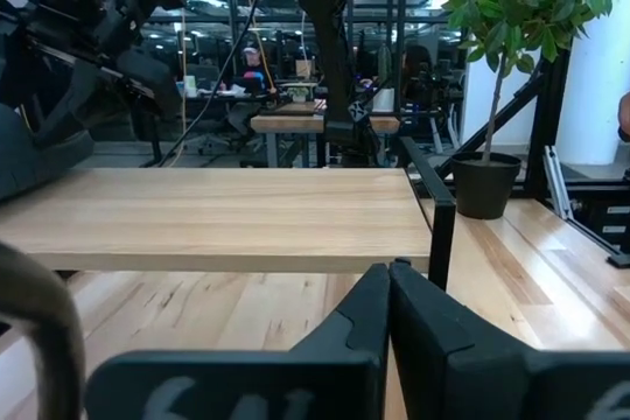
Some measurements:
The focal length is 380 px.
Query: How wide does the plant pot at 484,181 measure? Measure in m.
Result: About 0.094 m.
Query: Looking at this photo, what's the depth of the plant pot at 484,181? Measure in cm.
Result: About 62.1 cm.
